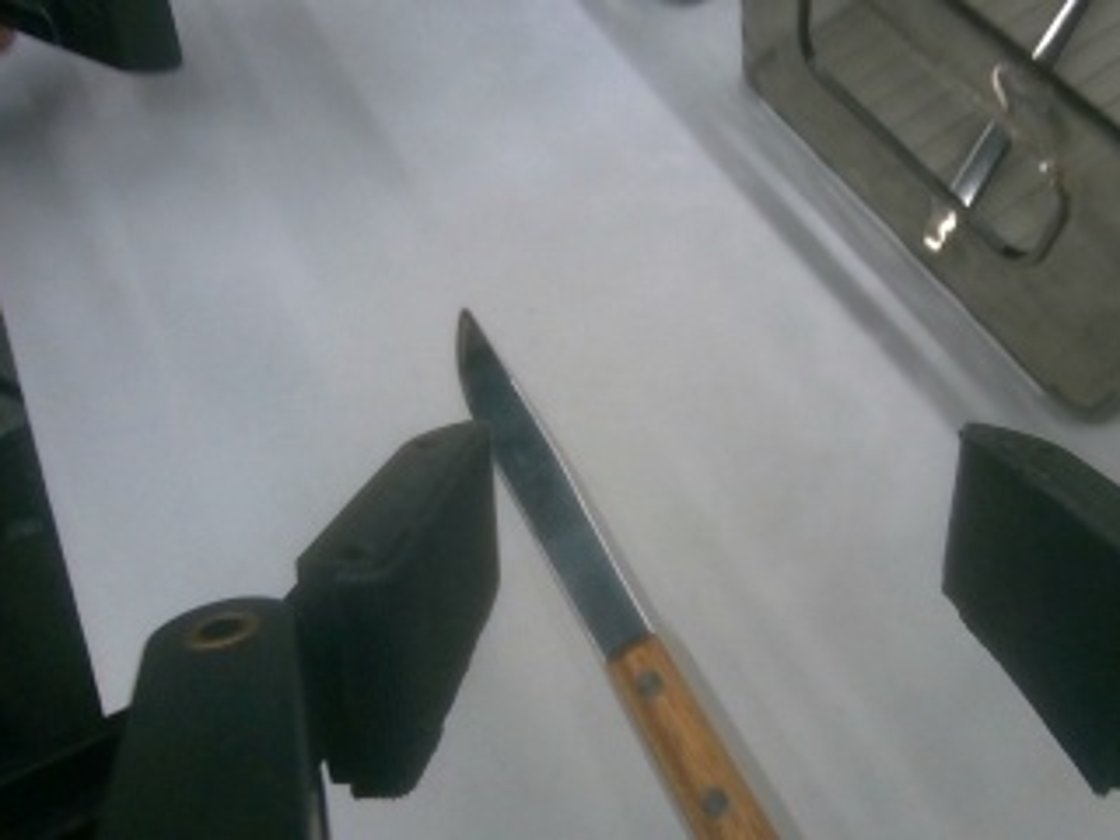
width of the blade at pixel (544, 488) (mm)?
14 millimetres
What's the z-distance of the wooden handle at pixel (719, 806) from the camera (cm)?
15.8 centimetres
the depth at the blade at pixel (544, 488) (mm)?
195 millimetres
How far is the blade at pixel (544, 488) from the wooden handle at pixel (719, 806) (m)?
0.084 metres
